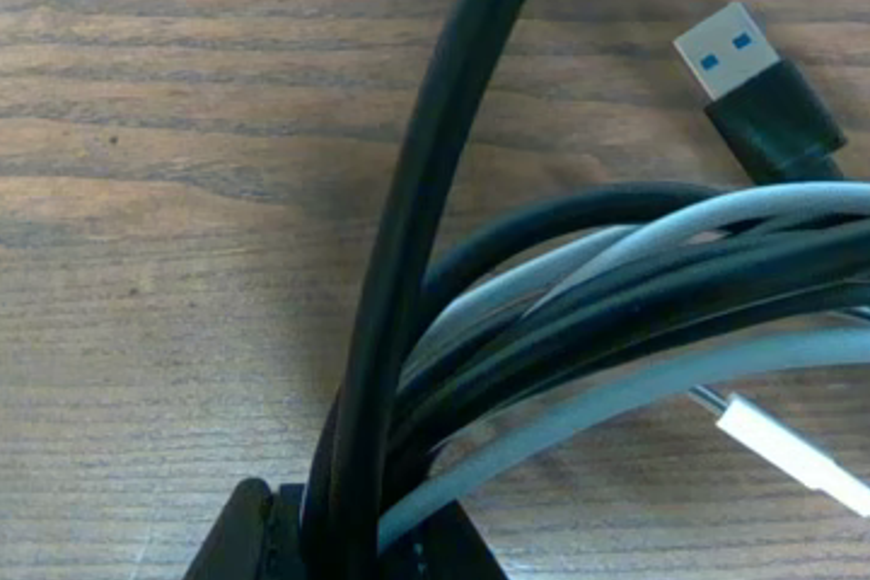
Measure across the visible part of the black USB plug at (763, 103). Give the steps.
Actual span ≈ 2.3 cm
Opposite edges: (722, 132), (801, 77)
Apparent span = √((801 − 722)² + (132 − 77)²) = 96 px
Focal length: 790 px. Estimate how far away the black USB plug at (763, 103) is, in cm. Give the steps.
Depth = focal length × actual span ÷ apparent span = 790 × 2.3 ÷ 96 = 18.9 cm
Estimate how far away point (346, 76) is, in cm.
21.3
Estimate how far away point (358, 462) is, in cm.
7.6
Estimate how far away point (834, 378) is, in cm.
19.1
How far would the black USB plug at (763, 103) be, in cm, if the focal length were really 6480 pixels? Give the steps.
Depth = focal length × actual span ÷ apparent span = 6480 × 2.3 ÷ 96 = 155.2 cm
